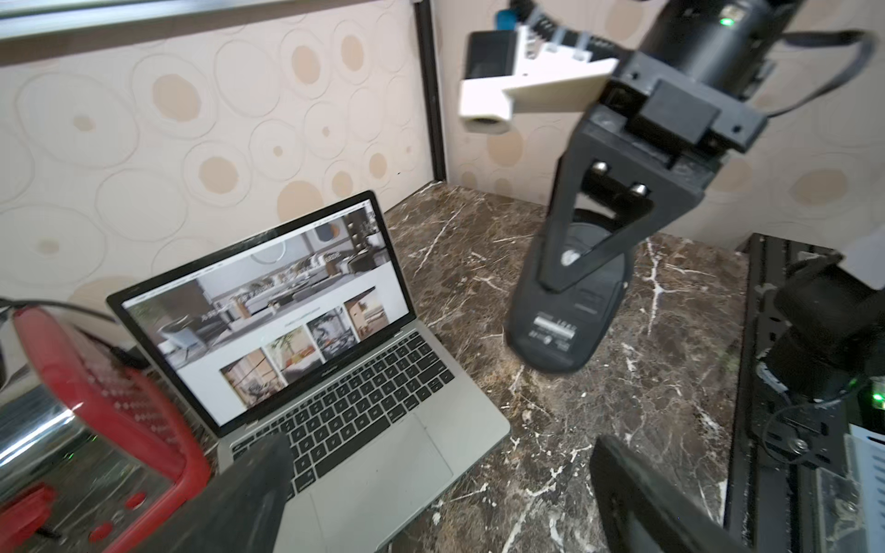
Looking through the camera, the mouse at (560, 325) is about 18.0 cm away.
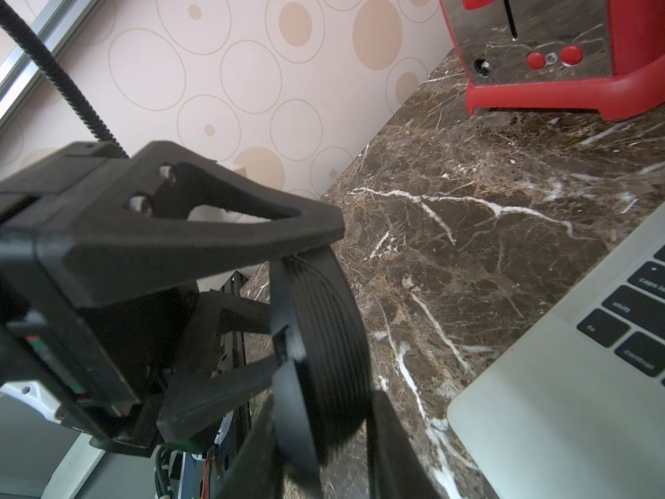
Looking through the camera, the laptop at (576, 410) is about 14.7 cm away.
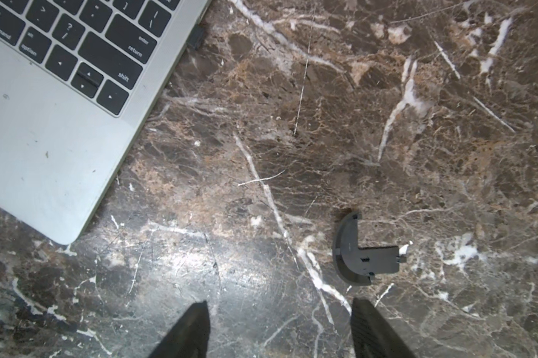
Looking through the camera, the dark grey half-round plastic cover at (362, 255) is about 19.2 cm away.
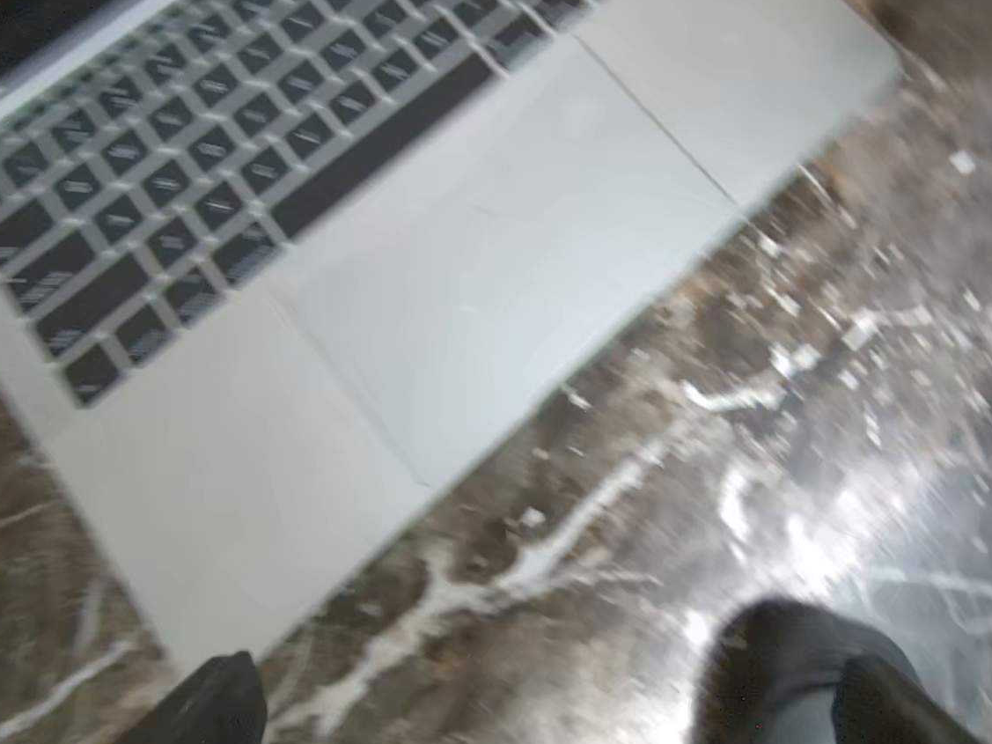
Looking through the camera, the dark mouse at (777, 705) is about 15.6 cm away.
